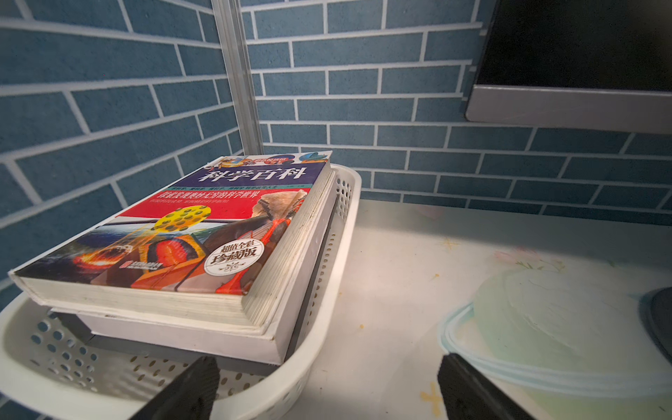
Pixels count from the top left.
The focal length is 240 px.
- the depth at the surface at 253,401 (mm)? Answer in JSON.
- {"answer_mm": 113}
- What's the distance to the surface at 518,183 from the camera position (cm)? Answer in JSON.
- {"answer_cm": 41.3}
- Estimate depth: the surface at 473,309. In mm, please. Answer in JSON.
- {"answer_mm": 253}
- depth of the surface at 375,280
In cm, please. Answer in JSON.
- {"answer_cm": 29.2}
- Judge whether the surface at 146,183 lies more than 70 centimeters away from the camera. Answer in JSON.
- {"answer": false}
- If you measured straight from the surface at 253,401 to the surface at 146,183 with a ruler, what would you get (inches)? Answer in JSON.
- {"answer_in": 11.7}
